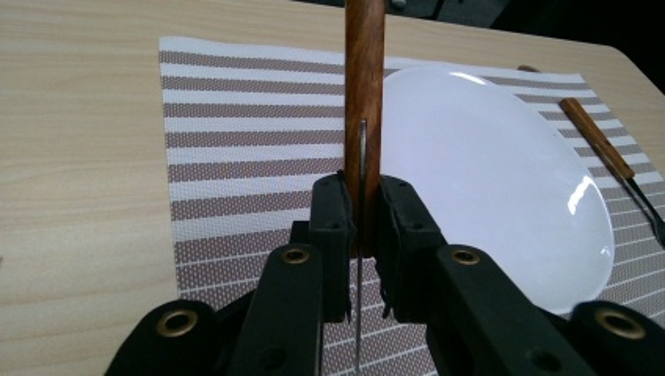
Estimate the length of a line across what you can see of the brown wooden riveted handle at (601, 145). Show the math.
Physical size ≈ 9.4 cm
Edges: (566, 99), (626, 177)
Size in the image = √((626 − 566)² + (177 − 99)²) = 98 px
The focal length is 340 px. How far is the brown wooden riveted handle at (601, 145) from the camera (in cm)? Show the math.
Depth = focal length × physical size / size in the image = 340 × 9.4 / 98 = 32.6 cm
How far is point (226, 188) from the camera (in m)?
0.188
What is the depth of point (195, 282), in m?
0.159
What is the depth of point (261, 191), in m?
0.193
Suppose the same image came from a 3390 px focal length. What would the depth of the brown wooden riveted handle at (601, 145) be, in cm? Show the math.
Depth = focal length × physical size / size in the image = 3390 × 9.4 / 98 = 325.2 cm
